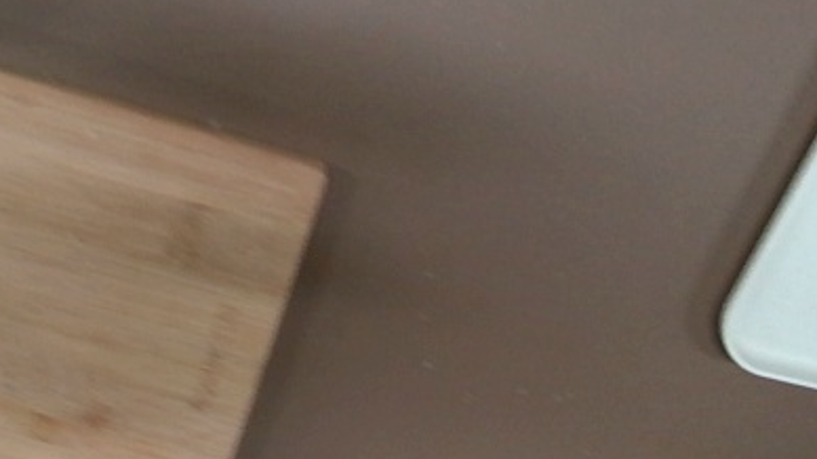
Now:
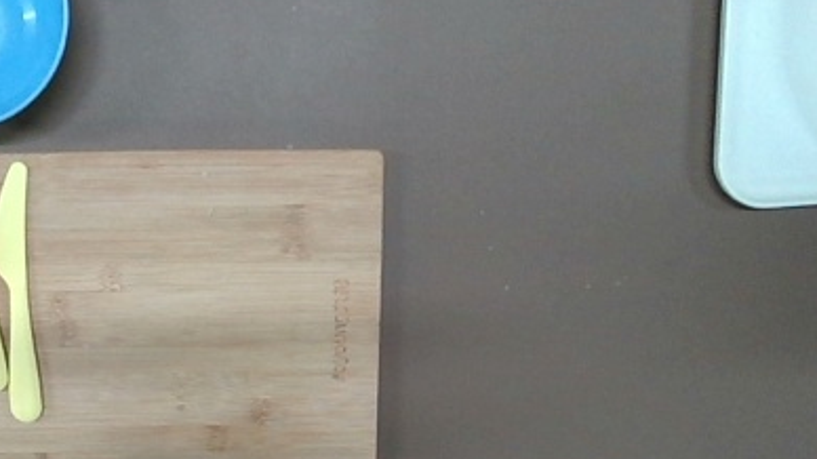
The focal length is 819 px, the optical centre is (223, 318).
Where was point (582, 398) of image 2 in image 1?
out of view
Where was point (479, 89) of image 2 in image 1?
[478, 126]
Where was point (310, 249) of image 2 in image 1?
[202, 261]
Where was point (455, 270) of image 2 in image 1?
[374, 328]
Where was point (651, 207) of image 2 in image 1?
[631, 328]
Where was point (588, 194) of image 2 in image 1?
[563, 292]
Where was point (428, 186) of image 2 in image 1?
[374, 224]
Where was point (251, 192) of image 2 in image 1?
[147, 172]
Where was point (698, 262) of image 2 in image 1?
[657, 402]
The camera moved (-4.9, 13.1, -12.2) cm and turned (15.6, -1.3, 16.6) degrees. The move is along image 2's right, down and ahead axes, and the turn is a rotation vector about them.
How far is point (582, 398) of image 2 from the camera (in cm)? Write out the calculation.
Match in image 1: out of view, so can't triangulate
Depth ≈ 56.6 cm
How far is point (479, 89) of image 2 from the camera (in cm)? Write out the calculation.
Match in image 1: (478, 126)
Lens distortion: small
With the camera's turn undone = (478, 126) rotated by (-15.6, 1.3, -16.6) degrees = (456, 284)
Parallax in y = 284 − 89 = 195 px
Pixels from centre = 284 − 318 = -34 px
Depth = (focal length × move down − pixels from centre × move ahead) ÷ parallax = (819 × 13.1 − (-34) × (-12.2)) ÷ 195 = (10728.9 − 414.8) ÷ 195 = 10314.1 ÷ 195 = 52.9 cm
